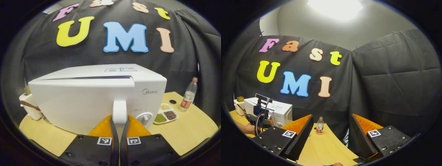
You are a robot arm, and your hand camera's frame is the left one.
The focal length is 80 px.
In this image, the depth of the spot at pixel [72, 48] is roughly 0.518 m.
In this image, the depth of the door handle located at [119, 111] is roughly 0.128 m.
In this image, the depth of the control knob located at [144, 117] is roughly 0.168 m.
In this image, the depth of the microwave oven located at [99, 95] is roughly 0.152 m.
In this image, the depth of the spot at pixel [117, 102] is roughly 0.148 m.
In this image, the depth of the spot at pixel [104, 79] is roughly 0.151 m.
